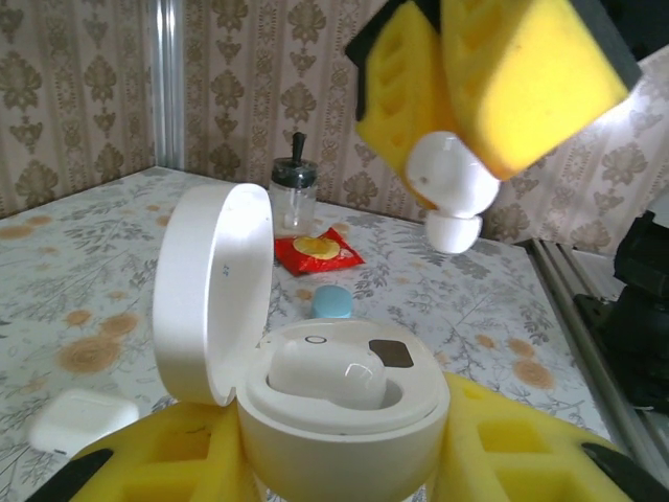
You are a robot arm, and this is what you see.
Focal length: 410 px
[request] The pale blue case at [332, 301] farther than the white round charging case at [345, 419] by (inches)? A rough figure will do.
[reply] The pale blue case at [332, 301] is 14 inches farther back.
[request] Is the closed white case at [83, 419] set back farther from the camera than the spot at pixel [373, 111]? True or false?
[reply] true
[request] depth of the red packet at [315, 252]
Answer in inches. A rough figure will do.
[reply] It's roughly 20 inches from the lens.
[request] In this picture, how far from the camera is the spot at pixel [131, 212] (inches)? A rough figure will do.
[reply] The spot at pixel [131, 212] sits about 23 inches away.
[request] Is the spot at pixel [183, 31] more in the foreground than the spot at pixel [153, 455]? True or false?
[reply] false
